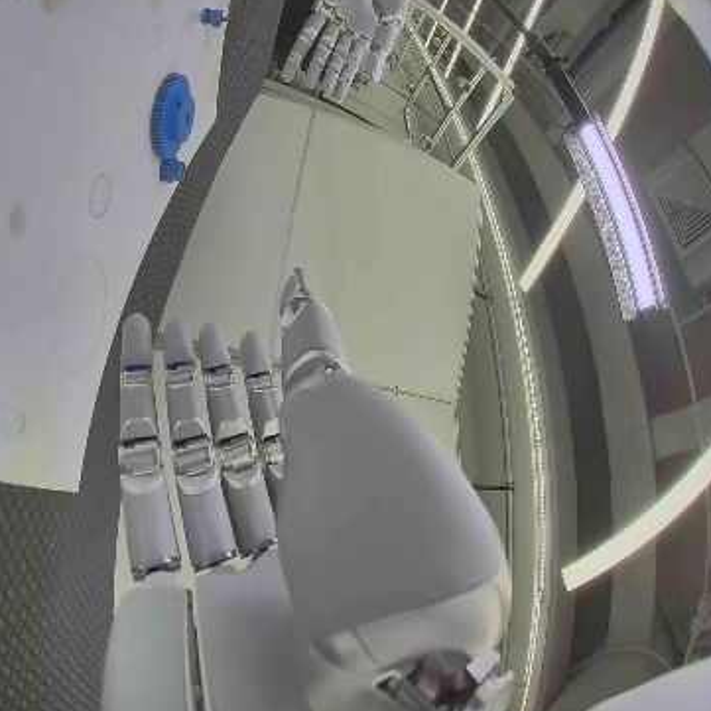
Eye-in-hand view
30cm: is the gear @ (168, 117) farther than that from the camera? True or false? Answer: false
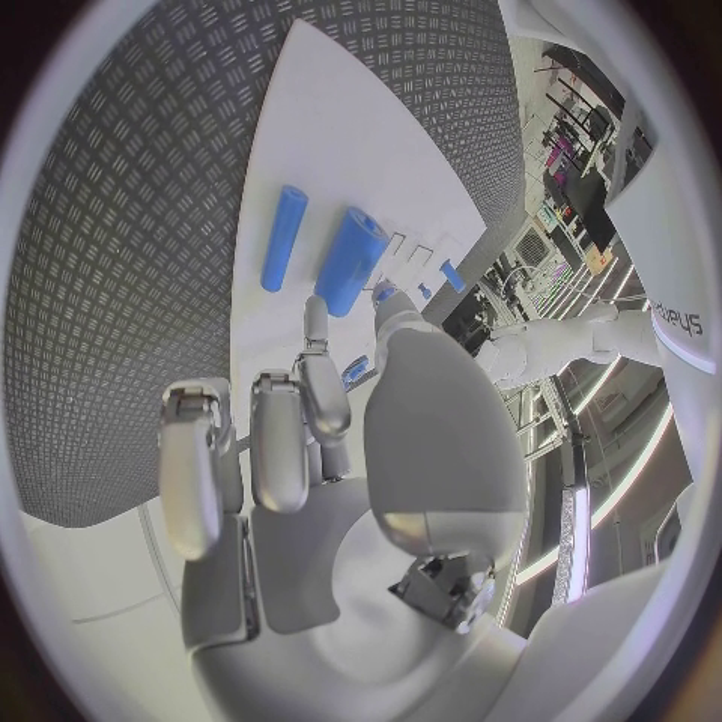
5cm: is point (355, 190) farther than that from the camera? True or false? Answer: true
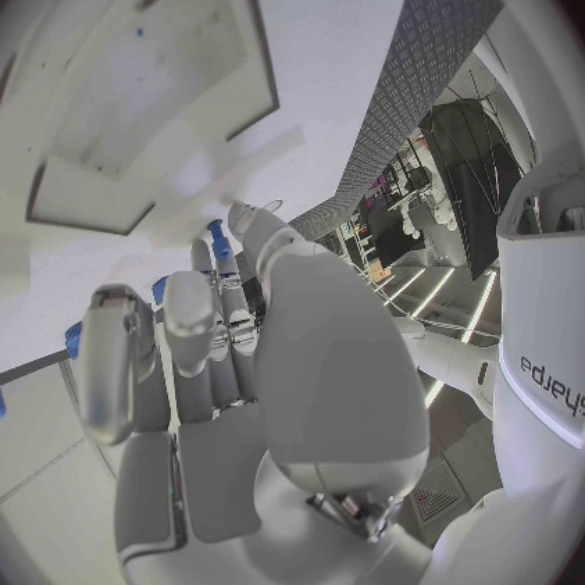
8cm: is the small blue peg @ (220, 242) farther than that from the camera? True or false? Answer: true
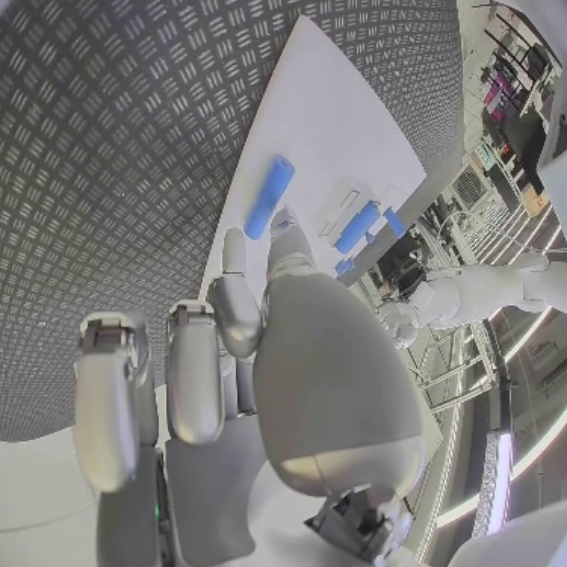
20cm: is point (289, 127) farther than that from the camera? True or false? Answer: false
